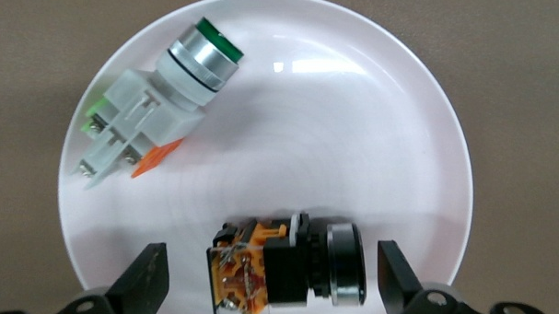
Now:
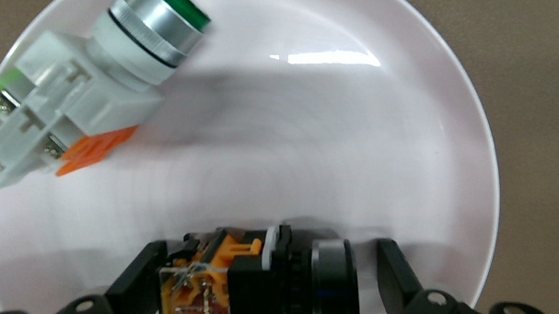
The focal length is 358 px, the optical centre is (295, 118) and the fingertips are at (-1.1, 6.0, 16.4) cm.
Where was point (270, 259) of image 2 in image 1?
[295, 238]
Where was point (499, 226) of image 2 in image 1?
[476, 213]
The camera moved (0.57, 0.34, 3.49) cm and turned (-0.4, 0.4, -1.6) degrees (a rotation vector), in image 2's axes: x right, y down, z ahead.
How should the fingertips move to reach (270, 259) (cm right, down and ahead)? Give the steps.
In image 1: (295, 238)
Lens distortion: small
Corrected for the turn = (295, 238) rotated by (0.4, -0.4, 1.6) degrees = (289, 235)
Parallax in y = 235 - 259 = -24 px
Pixels from centre = 235 - 118 = 117 px
Depth = (focal length × move down - pixels from centre × move ahead) / parallax = (358 × 0.34 - 117 × 3.49) / (-24) = (121.72 - 408.33) / (-24) = -286.61 / (-24) = 11.9 cm
Right of the camera = (x - centre x) × depth / focal length = (270 - 295) × 11.9 / 358 = -0.8 cm
Down from the camera = (y - centre y) × depth / focal length = (259 - 118) × 11.9 / 358 = 4.7 cm
Offset = (right, down, depth) - fingertips = (-0.8, 4.7, 11.9) - (-1.1, 6.0, 16.4) = (0.3, -1.3, -4.5) cm
Between the fingers? maybe
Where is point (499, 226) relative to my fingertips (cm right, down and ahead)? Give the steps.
In image 1: (476, 213)
Lens distortion: small
Corrected for the turn = (476, 213) rotated by (0.4, -0.4, 1.6) degrees = (470, 215)
Parallax in x = 470 - 499 = -29 px
Pixels from centre = 470 - 295 = 175 px
Depth = (focal length × move right - pixels from centre × move ahead) / parallax = (358 × 0.57 - 175 × 3.49) / (-29) = (204.06 - 610.75) / (-29) = -406.69 / (-29) = 14.0 cm
Right of the camera = (x - centre x) × depth / focal length = (499 - 295) × 14.0 / 358 = 8.0 cm
Down from the camera = (y - centre y) × depth / focal length = (226 - 118) × 14.0 / 358 = 4.2 cm
Offset = (right, down, depth) - fingertips = (8.0, 4.2, 14.0) - (-1.1, 6.0, 16.4) = (9.1, -1.8, -2.4) cm
Between the fingers? no
